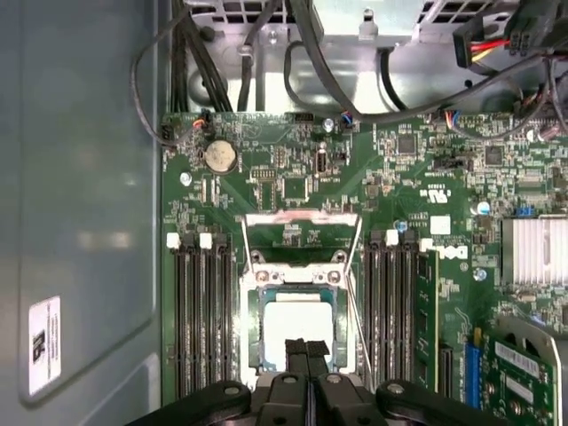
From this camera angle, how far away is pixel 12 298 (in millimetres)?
108

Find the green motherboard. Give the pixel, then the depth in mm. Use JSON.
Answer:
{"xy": [426, 160], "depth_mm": 232}

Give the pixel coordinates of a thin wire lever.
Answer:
(353, 306)

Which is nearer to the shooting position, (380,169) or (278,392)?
(278,392)

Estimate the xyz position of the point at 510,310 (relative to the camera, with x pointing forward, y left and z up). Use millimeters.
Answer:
(231, -151, -62)

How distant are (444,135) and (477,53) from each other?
5.2cm

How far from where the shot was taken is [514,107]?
22.8 cm

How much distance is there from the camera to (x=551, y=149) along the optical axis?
231 mm

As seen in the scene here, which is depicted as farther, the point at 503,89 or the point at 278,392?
the point at 503,89

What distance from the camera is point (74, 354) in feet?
0.462

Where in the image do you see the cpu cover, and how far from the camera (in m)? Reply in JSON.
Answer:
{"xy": [302, 218], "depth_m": 0.230}

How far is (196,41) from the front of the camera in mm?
237

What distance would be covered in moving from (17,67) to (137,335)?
0.481 feet

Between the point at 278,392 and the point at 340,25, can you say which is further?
the point at 340,25

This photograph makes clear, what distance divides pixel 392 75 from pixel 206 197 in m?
0.154

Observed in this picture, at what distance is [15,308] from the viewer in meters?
0.109

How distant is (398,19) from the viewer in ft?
0.494

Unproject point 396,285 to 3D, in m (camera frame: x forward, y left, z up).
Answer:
(0.228, -0.073, -0.044)

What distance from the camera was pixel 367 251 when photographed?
0.229 meters

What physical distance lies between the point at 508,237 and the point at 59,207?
248 mm
